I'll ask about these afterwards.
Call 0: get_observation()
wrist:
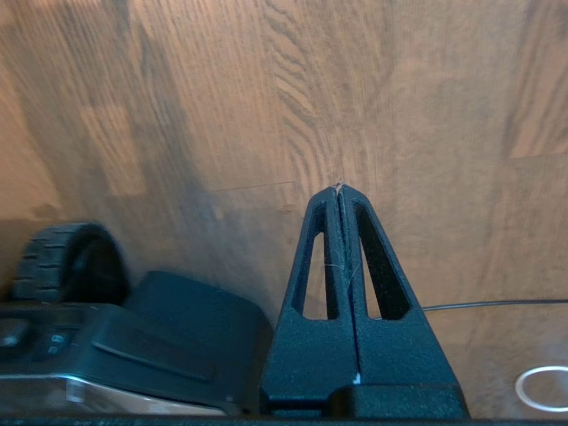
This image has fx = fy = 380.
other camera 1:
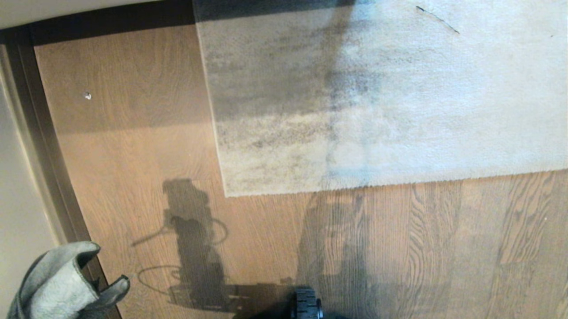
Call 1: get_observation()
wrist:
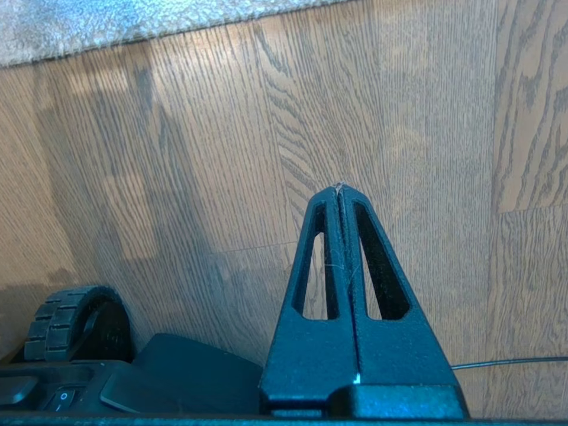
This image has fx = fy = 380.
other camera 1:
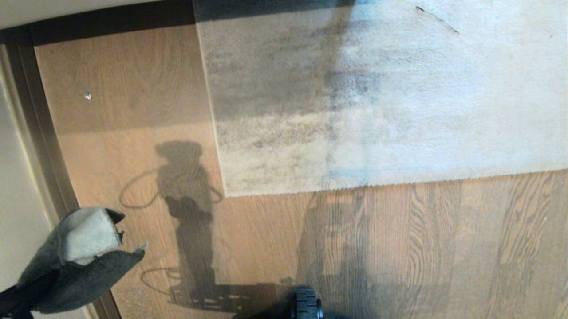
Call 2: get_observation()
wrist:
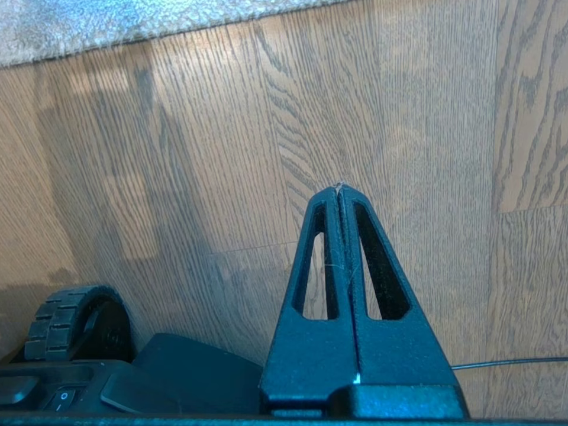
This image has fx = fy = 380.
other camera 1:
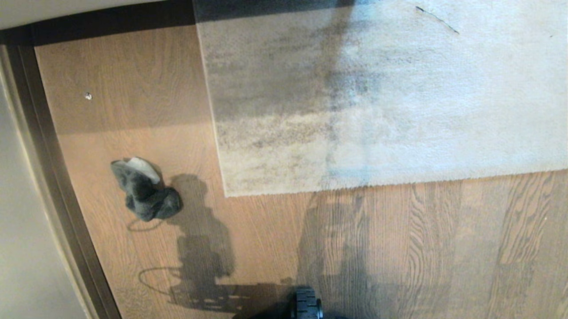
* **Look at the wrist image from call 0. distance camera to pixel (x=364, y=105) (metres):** 0.415
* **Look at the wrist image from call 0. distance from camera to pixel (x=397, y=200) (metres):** 0.480
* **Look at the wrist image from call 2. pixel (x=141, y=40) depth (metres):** 0.420
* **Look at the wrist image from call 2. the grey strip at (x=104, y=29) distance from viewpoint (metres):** 0.411
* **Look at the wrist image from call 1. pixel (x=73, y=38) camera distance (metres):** 0.415
